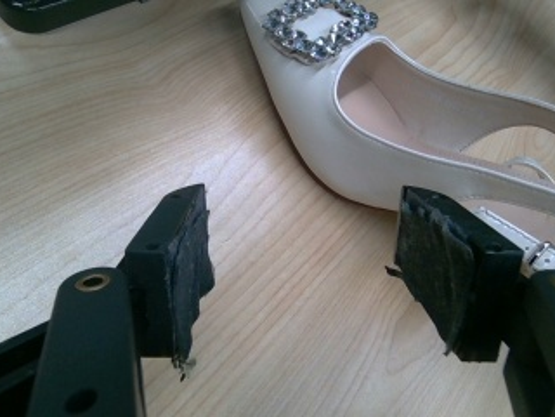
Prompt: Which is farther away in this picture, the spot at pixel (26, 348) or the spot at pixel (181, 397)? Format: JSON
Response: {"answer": "spot at pixel (181, 397)"}

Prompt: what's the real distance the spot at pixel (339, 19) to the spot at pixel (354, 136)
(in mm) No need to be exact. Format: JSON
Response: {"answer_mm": 65}

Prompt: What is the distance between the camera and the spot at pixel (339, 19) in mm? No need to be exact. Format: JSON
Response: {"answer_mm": 190}

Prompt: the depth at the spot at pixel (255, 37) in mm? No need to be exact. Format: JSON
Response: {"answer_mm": 194}

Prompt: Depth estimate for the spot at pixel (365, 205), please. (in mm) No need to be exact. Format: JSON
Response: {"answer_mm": 207}

